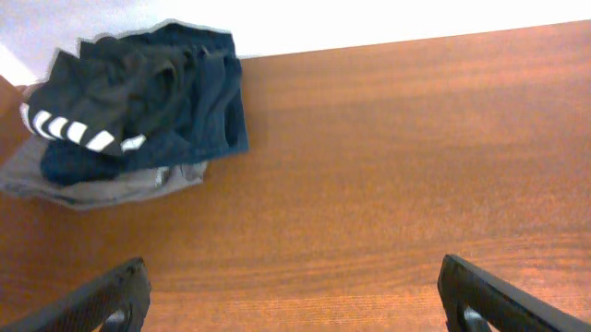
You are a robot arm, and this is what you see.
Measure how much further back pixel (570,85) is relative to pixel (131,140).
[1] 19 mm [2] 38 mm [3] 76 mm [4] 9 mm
[3] 76 mm
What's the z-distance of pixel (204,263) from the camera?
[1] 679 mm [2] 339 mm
[2] 339 mm
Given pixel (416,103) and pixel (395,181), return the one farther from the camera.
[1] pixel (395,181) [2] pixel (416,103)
[2] pixel (416,103)
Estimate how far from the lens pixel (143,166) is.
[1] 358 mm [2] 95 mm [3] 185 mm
[1] 358 mm
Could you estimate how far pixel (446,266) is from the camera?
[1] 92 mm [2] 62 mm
[1] 92 mm
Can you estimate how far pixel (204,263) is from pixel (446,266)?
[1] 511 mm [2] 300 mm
[2] 300 mm
